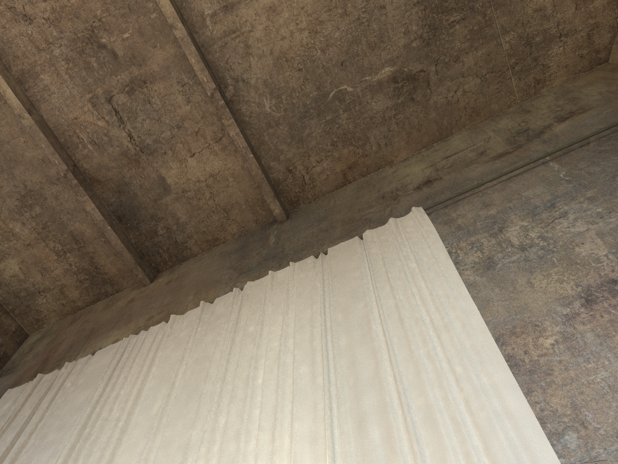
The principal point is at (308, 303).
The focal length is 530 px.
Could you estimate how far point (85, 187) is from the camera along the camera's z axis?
10119mm

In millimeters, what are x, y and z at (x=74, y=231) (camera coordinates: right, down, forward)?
(-4796, -1473, 10849)

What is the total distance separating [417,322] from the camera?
534 cm

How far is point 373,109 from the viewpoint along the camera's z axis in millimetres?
9660

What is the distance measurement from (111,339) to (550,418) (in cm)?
765

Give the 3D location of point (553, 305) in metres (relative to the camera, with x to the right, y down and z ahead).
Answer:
(2.26, 0.01, 4.90)

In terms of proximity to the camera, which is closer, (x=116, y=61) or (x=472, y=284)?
(x=472, y=284)

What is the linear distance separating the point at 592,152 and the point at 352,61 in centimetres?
438

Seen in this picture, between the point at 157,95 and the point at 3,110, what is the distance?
2.85 metres

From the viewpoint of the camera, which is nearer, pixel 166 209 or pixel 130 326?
pixel 130 326

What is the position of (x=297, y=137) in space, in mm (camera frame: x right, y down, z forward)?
(-220, -3104, 9906)

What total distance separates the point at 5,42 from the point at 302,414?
338 inches

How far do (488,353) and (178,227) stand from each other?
25.5 ft

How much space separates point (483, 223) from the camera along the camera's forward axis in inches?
264

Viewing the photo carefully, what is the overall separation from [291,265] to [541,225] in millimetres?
3457

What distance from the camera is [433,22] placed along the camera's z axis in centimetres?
896

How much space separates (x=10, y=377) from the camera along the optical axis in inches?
407

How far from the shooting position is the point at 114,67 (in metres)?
9.30

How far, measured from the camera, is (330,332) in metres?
6.02

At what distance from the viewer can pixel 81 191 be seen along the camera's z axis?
1005 cm

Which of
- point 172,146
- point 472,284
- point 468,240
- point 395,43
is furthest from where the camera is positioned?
point 172,146

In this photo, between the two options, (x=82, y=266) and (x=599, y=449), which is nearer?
(x=599, y=449)

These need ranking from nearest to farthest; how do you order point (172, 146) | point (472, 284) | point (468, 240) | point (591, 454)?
point (591, 454), point (472, 284), point (468, 240), point (172, 146)
